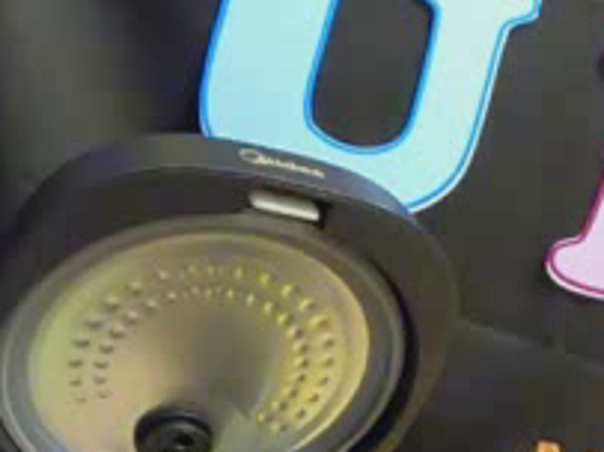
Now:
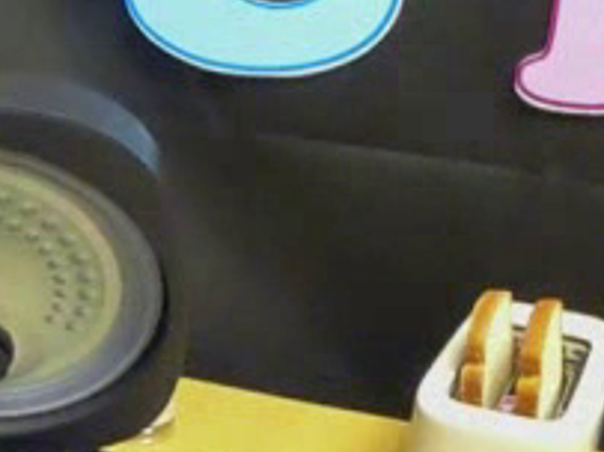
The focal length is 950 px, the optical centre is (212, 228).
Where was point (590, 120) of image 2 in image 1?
[603, 305]
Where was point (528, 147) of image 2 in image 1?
[541, 320]
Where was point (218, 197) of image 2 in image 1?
hidden
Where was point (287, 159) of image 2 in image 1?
hidden
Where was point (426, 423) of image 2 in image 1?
out of view
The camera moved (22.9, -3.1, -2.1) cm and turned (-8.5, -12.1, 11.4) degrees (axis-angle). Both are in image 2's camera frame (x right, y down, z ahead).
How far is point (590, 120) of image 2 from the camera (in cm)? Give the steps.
Same point in image 1: (603, 305)
Lens distortion: too large to triangulate
Estimated depth ~ 82.9 cm
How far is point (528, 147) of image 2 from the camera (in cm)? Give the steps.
Same point in image 1: (541, 320)
Lens distortion: too large to triangulate
Estimated depth ~ 85.7 cm
